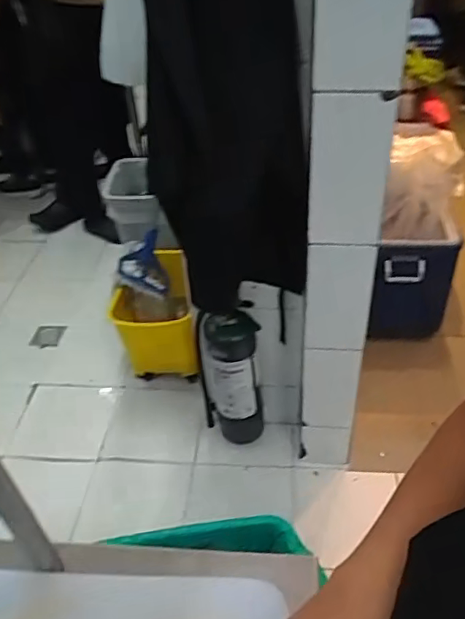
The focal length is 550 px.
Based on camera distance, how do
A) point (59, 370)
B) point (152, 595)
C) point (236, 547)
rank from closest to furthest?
point (152, 595) → point (236, 547) → point (59, 370)

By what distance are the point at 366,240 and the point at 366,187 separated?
12.2 centimetres

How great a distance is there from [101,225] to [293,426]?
144.5 cm

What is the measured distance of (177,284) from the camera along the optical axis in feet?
6.46

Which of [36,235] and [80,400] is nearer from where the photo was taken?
[80,400]

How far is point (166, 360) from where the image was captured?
5.596 feet

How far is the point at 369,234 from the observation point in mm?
1115

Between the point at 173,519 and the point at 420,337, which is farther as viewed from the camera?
the point at 420,337

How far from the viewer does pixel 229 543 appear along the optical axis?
0.99 meters

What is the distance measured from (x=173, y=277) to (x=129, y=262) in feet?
0.79

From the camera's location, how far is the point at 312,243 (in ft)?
3.60

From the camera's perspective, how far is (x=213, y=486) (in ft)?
5.09

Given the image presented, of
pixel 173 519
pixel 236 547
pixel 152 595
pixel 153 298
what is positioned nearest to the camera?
pixel 152 595

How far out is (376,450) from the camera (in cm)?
156.5

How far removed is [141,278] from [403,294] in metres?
0.90

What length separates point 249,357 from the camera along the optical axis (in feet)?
4.50

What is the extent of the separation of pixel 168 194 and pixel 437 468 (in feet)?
2.48

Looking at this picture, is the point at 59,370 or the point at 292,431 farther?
the point at 59,370

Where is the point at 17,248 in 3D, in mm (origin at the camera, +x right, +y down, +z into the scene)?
(-965, -270, 2528)

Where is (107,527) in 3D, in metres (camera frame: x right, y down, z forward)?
(-0.337, 0.591, 1.473)

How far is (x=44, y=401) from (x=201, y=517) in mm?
710

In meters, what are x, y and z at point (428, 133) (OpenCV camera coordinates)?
(0.774, -0.691, 2.161)

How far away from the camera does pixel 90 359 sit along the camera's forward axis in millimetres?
2047
